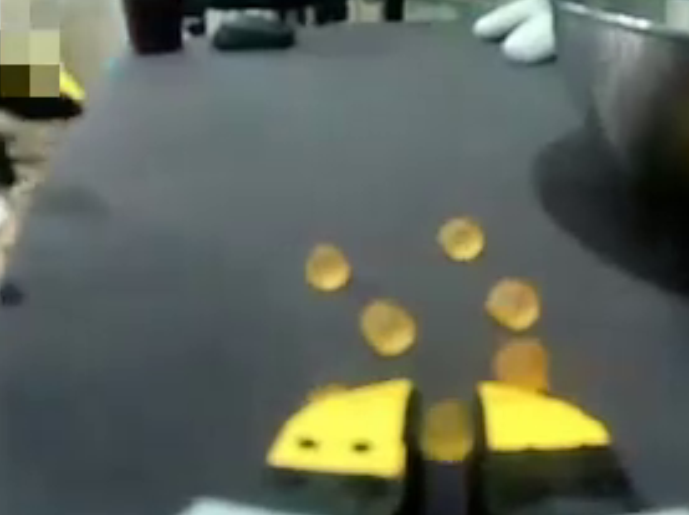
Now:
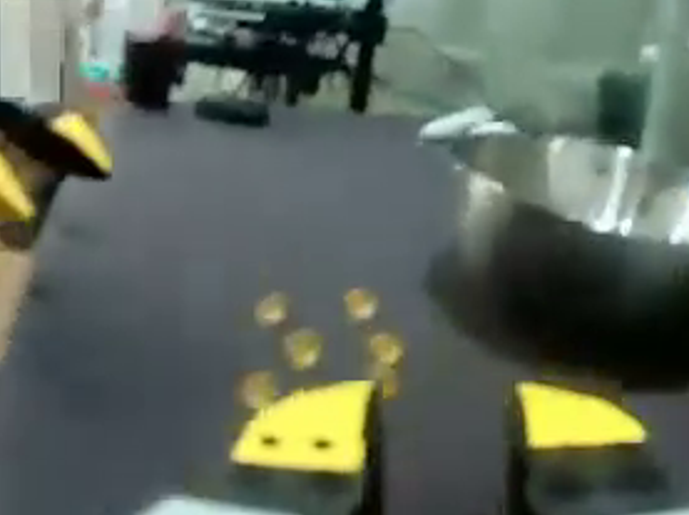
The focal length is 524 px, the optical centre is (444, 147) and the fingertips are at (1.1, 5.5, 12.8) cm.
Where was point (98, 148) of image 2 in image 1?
[80, 94]
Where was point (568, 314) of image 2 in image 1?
out of view
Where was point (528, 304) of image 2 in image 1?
[684, 204]
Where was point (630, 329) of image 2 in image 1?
out of view
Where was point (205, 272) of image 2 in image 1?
[247, 232]
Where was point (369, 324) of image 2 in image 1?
[479, 266]
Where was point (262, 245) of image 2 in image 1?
[313, 188]
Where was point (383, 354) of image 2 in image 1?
[513, 315]
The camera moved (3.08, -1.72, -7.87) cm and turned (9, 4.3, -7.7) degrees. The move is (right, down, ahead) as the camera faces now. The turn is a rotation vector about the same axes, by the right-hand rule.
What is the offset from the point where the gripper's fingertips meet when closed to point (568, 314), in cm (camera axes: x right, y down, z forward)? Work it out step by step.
Match in image 1: out of view, so can't triangulate
Depth by eye ≈ 23.8 cm
Right of the camera ≈ 6.0 cm
Down from the camera ≈ 8.0 cm
Offset = (right, down, depth) − fingertips = (6.0, 8.0, 23.8) − (1.1, 5.5, 12.8) = (4.9, 2.5, 11.0) cm
Would the fingertips close on that exact spot? no
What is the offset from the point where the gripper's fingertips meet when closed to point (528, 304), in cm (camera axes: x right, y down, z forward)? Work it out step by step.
Match in image 1: (684, 204)
Lens distortion: too large to triangulate
Depth by eye ≈ 25.7 cm
Right of the camera ≈ 4.3 cm
Down from the camera ≈ 8.0 cm
Offset = (right, down, depth) − fingertips = (4.3, 8.0, 25.7) − (1.1, 5.5, 12.8) = (3.2, 2.5, 12.9) cm
Would the fingertips close on that exact spot? no
